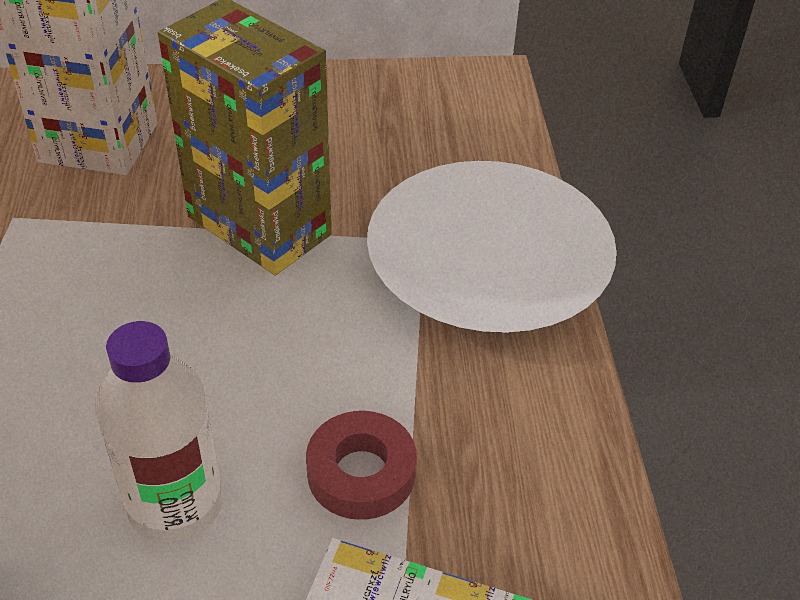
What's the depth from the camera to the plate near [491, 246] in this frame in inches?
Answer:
30.8
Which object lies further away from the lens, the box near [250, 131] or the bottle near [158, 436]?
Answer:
box
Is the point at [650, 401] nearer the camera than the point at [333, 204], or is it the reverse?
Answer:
point at [333, 204]
